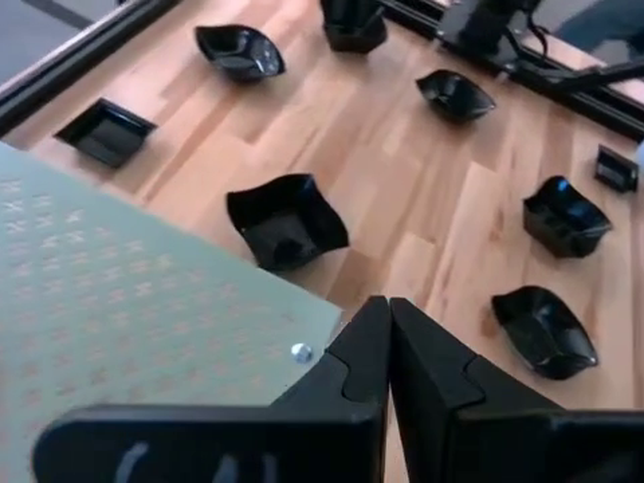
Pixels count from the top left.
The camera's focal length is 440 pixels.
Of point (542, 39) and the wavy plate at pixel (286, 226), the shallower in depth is the wavy plate at pixel (286, 226).
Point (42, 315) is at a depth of 18.6 cm.
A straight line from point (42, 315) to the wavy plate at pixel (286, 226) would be 24.2 cm long.
